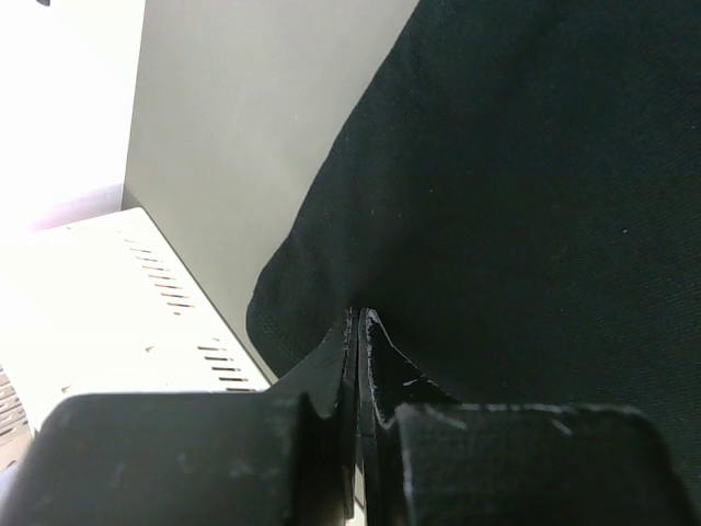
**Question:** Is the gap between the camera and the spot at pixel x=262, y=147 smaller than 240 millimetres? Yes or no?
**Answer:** yes

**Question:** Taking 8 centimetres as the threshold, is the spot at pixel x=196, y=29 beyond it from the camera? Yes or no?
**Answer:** yes

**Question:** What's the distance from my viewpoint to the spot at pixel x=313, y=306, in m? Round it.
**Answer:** 0.16

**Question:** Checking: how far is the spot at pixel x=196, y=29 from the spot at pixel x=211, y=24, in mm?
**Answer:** 10

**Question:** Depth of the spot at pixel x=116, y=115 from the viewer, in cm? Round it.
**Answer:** 21

